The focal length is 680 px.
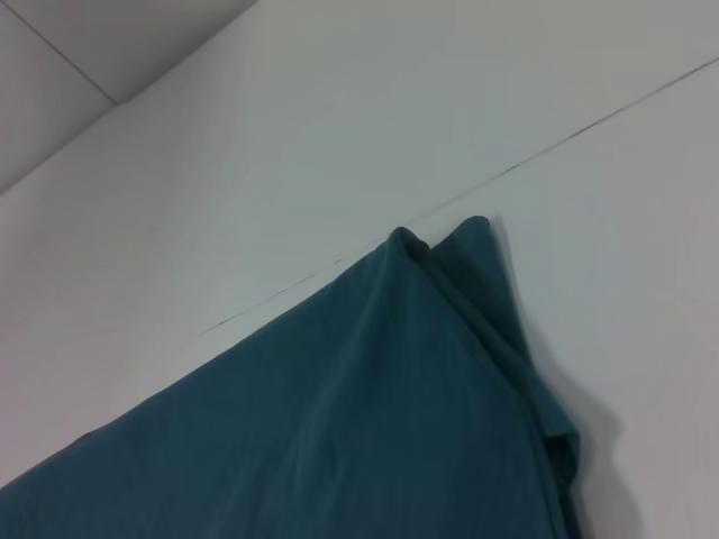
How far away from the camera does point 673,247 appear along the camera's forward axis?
32.0 centimetres

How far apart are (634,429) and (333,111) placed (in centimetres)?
41.4

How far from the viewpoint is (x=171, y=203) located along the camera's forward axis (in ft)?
2.34

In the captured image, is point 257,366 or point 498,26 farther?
point 498,26

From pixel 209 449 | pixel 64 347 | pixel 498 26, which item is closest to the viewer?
pixel 209 449

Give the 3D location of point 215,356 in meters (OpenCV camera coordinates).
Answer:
(-0.111, 0.062, 0.500)

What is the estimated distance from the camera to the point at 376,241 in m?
0.46

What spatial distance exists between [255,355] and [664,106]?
29.4 centimetres

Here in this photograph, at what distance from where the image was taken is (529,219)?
0.39m

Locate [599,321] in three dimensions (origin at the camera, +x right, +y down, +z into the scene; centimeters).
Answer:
(11.0, 2.3, 32.1)

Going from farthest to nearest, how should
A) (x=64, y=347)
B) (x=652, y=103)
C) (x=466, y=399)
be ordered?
(x=64, y=347)
(x=652, y=103)
(x=466, y=399)

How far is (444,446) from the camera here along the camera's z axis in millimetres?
329

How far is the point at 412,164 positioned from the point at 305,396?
18.5 centimetres

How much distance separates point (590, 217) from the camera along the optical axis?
360mm

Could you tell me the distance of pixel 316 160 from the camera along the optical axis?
57.9 cm

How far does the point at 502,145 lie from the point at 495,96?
0.05 meters

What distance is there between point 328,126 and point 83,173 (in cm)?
51.3

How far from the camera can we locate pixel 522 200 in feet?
1.30

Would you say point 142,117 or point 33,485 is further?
point 142,117

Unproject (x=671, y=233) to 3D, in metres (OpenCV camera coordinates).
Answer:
(0.145, -0.019, 0.325)

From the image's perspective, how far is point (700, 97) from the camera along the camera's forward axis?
0.36m

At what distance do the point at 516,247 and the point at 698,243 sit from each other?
0.310 feet

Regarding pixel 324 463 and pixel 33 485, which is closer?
pixel 324 463
